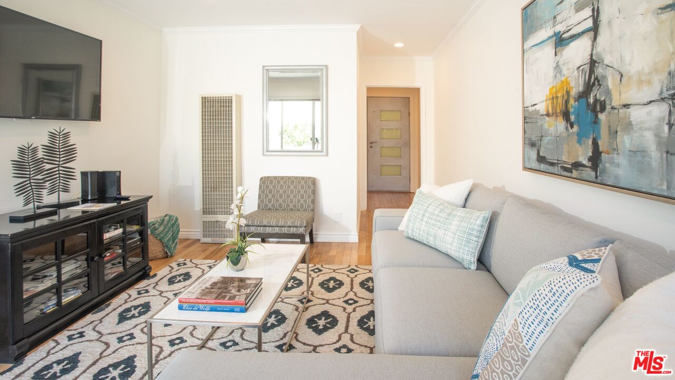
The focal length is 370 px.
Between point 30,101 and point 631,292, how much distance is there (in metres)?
3.30

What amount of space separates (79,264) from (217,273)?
98 centimetres

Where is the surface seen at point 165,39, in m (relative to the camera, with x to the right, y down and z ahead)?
(-1.98, -1.74, 4.27)

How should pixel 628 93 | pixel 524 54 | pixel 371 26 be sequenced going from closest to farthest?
pixel 628 93
pixel 524 54
pixel 371 26

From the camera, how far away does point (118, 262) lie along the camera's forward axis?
2715mm

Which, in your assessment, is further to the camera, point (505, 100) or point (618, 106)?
point (505, 100)

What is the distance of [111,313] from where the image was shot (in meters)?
2.38

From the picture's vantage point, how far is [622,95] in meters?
1.44

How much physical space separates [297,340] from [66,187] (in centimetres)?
190

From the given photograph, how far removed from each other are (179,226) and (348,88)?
2.36 meters

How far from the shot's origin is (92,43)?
294cm

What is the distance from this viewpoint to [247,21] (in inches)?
157

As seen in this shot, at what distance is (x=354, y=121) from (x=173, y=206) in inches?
93.0

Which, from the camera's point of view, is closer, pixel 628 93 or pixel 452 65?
pixel 628 93

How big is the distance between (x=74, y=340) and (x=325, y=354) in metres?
1.72

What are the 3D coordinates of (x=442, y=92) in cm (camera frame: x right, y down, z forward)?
(142, -133, 503)

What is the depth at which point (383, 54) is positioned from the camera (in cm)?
555

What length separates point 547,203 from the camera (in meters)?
2.22

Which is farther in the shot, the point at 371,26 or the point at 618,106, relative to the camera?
the point at 371,26

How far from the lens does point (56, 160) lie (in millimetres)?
2539

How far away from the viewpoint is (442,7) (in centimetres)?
355

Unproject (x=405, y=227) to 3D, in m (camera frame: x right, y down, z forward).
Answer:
(0.47, 0.26, 2.53)

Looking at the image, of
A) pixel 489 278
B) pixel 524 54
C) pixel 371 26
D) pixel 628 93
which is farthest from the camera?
pixel 371 26
